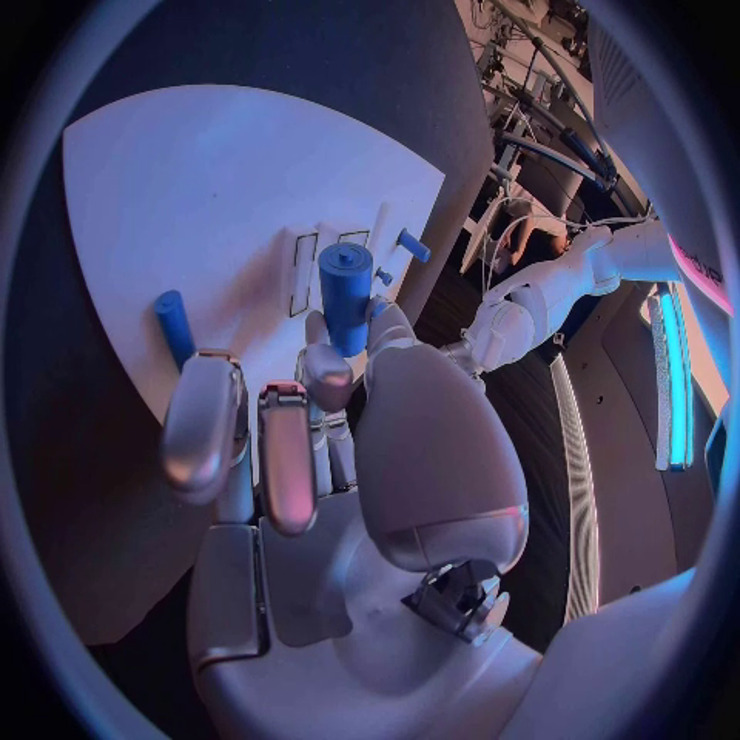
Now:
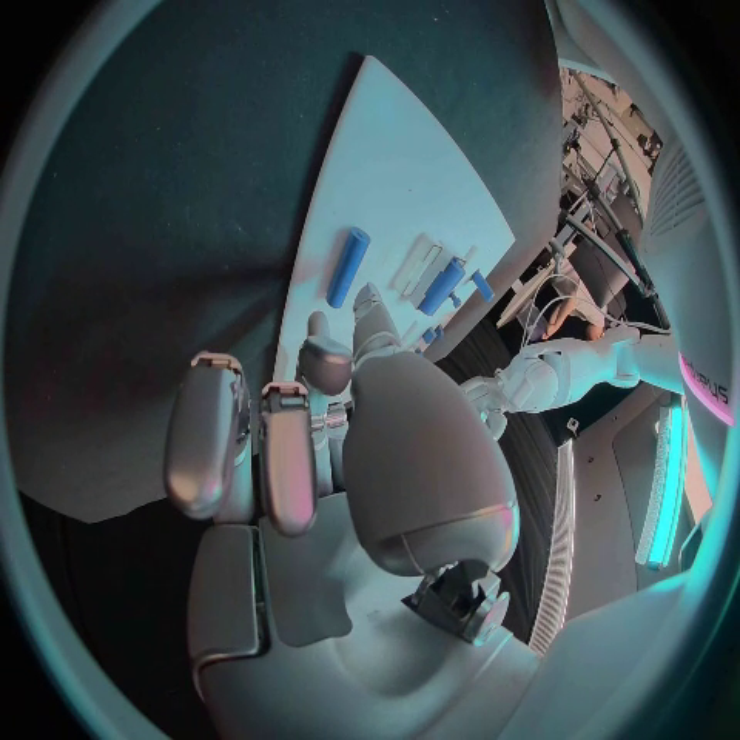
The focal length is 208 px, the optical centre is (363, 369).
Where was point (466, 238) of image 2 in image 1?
[363, 202]
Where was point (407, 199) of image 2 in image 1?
[222, 209]
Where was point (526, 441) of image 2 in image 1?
[517, 373]
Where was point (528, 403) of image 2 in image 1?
[503, 357]
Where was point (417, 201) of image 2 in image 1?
[240, 201]
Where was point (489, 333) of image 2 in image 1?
[455, 282]
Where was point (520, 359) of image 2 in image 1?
[484, 309]
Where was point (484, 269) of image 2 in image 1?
[414, 225]
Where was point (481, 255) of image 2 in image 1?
[399, 211]
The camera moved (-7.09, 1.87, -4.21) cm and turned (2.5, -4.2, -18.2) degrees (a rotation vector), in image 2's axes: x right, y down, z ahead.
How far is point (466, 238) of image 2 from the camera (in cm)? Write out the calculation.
In image 1: (363, 202)
Lens distortion: too large to triangulate
Depth by eye: about 20.2 cm
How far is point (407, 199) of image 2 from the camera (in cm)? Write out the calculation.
In image 1: (222, 209)
Lens distortion: too large to triangulate
Depth by eye: about 12.4 cm
